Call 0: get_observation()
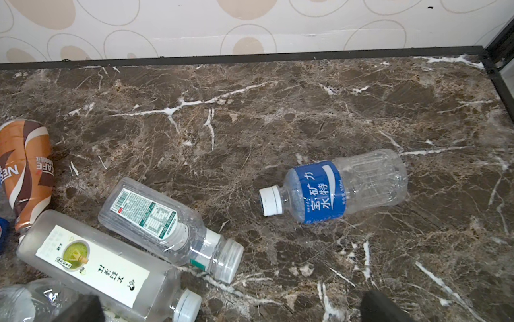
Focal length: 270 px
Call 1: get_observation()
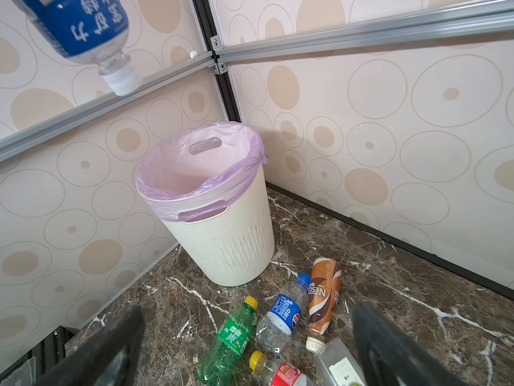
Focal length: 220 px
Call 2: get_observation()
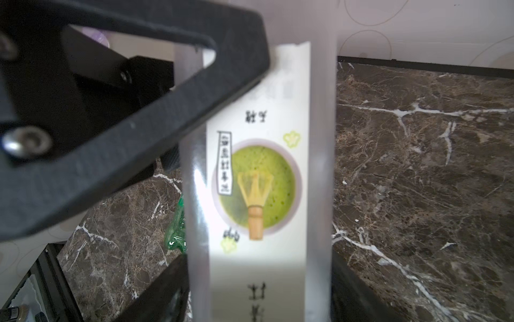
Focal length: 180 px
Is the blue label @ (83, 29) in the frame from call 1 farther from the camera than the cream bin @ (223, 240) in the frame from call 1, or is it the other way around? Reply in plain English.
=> Between the cream bin @ (223, 240) in the frame from call 1 and the blue label @ (83, 29) in the frame from call 1, the one that lies farther from the camera is the cream bin.
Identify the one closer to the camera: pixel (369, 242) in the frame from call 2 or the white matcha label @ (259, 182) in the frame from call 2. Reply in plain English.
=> Between pixel (369, 242) in the frame from call 2 and the white matcha label @ (259, 182) in the frame from call 2, the one more in the foreground is the white matcha label @ (259, 182) in the frame from call 2.
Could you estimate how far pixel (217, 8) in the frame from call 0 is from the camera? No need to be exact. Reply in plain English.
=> The photo places pixel (217, 8) in the frame from call 0 at a depth of 42 centimetres.
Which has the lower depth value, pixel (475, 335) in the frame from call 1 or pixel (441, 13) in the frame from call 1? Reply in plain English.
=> Looking at pixel (475, 335) in the frame from call 1 and pixel (441, 13) in the frame from call 1, what sits nearer the lens is pixel (441, 13) in the frame from call 1.
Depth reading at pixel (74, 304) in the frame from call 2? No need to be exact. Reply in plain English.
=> The camera's distance to pixel (74, 304) in the frame from call 2 comes out to 39 centimetres.
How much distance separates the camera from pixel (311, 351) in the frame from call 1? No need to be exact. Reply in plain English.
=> The distance from the camera to pixel (311, 351) in the frame from call 1 is 40 centimetres.
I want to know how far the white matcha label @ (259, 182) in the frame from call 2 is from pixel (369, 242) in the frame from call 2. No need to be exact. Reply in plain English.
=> A string stretched from the white matcha label @ (259, 182) in the frame from call 2 to pixel (369, 242) in the frame from call 2 would measure 27 centimetres.
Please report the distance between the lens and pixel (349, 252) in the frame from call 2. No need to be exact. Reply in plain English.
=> Measured from the camera, pixel (349, 252) in the frame from call 2 is 26 centimetres away.
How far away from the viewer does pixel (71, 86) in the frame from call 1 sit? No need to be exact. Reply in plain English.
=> The estimated depth of pixel (71, 86) in the frame from call 1 from the camera is 45 centimetres.
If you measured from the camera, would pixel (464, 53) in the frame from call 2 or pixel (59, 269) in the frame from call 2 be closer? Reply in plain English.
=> When pixel (464, 53) in the frame from call 2 and pixel (59, 269) in the frame from call 2 are compared by distance to the camera, the closer is pixel (464, 53) in the frame from call 2.
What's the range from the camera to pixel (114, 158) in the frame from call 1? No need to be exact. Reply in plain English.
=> Pixel (114, 158) in the frame from call 1 is at a depth of 54 centimetres.
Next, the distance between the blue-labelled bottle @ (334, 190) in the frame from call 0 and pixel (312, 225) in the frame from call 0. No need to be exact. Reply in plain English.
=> The vector from the blue-labelled bottle @ (334, 190) in the frame from call 0 to pixel (312, 225) in the frame from call 0 has a length of 7 centimetres.
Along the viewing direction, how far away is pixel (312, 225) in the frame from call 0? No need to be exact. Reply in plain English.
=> The z-distance from the camera to pixel (312, 225) in the frame from call 0 is 34 centimetres.
